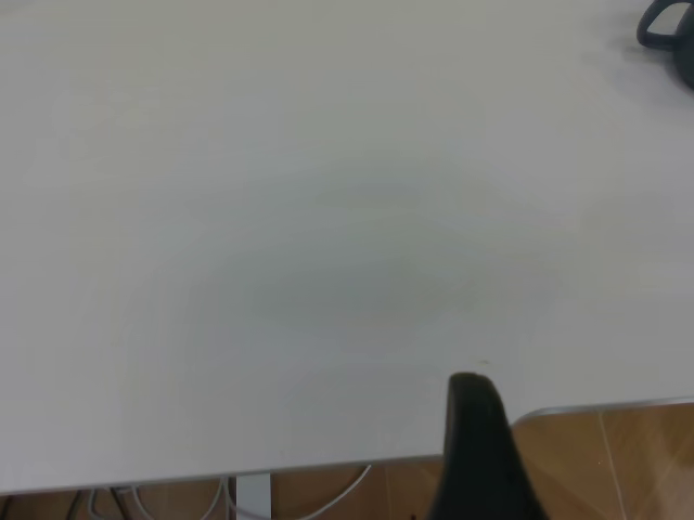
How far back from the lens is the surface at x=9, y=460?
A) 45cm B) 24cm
A
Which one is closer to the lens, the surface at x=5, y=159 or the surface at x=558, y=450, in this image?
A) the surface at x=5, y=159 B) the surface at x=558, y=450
A
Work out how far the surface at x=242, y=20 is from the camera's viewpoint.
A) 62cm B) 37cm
A
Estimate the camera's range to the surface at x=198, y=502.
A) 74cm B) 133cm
B
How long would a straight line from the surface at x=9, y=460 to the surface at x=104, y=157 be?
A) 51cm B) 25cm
B
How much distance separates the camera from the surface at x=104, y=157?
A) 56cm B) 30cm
A
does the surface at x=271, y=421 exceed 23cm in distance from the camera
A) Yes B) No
A
